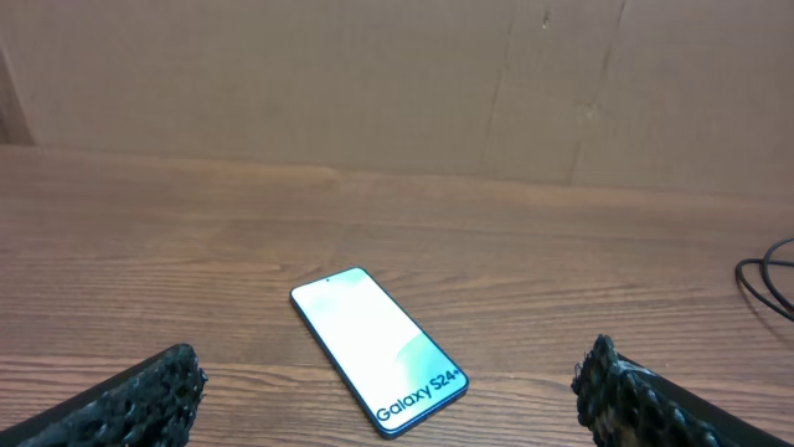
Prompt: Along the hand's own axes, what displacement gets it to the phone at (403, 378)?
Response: Move the gripper 0.2 inches to the right, 5.9 inches down and 5.4 inches forward.

